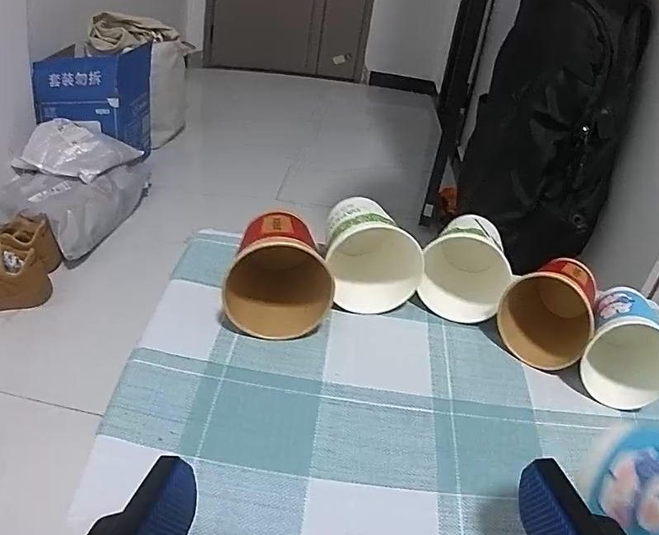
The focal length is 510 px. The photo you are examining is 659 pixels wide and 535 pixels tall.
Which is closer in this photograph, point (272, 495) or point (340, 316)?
point (272, 495)

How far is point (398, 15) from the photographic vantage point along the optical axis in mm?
2356

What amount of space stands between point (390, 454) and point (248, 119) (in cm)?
184.4

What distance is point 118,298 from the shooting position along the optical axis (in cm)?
99.2

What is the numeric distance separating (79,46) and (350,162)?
1010mm

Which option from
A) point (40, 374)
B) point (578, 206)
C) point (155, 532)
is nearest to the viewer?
point (155, 532)

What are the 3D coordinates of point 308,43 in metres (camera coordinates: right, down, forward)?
(-0.122, -1.186, 2.495)

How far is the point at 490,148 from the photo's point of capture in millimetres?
688

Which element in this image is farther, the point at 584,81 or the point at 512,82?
the point at 512,82

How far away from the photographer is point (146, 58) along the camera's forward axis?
1.35 meters

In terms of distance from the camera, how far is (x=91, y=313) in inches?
37.26

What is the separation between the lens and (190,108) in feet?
6.56

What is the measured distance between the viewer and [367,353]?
338 millimetres

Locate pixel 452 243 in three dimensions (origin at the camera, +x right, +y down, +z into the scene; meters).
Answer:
(0.089, -0.018, 0.361)

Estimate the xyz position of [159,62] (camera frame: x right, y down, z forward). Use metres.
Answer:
(-0.530, -0.655, 1.437)

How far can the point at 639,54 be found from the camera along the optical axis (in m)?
0.52

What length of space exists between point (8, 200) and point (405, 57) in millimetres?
2058

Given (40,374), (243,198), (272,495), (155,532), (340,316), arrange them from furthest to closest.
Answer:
1. (243,198)
2. (40,374)
3. (340,316)
4. (272,495)
5. (155,532)

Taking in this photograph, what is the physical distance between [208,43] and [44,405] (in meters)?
2.28

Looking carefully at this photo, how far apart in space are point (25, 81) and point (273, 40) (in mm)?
1595

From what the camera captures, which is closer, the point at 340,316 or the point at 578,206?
the point at 340,316

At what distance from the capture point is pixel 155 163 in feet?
5.05

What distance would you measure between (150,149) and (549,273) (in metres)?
1.49
